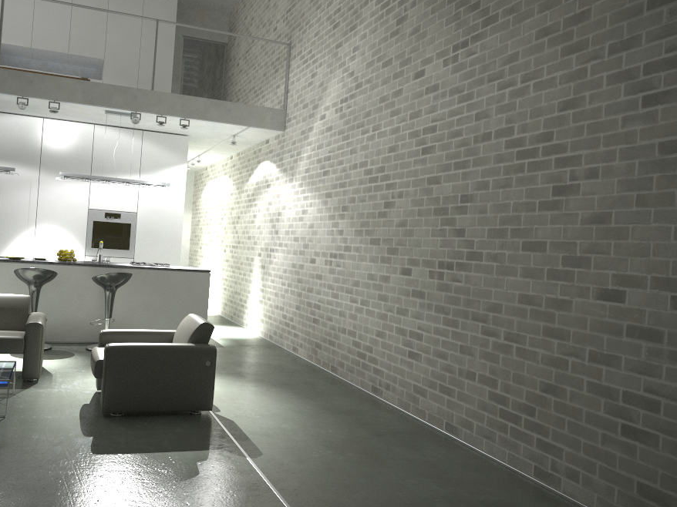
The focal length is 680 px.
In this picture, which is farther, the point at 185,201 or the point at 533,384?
the point at 185,201

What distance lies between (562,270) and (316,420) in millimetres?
2332

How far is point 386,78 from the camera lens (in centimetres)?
665

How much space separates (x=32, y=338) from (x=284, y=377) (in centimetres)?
246

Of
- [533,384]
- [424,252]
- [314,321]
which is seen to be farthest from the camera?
[314,321]

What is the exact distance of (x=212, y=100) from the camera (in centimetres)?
930

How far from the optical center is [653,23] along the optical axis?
11.8 feet

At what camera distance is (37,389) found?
582cm

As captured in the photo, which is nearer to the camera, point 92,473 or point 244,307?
point 92,473

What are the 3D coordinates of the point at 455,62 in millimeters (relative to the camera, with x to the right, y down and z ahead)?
(938, -1539, 5469)

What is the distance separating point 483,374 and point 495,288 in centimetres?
62

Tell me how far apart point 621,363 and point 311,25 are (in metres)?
6.58

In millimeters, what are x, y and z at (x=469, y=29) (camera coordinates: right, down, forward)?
(1023, -1743, 5296)

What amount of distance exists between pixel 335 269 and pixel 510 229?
10.4 ft

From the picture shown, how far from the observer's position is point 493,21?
16.4 ft

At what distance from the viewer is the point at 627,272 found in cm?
368

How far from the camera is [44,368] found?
672cm

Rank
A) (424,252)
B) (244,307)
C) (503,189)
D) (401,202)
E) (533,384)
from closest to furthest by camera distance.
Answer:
(533,384) < (503,189) < (424,252) < (401,202) < (244,307)

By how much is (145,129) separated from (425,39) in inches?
230

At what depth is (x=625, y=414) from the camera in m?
3.63

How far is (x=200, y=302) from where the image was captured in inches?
352

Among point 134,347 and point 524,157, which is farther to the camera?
point 134,347

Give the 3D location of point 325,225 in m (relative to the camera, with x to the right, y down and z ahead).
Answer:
(-0.16, -0.33, 7.98)
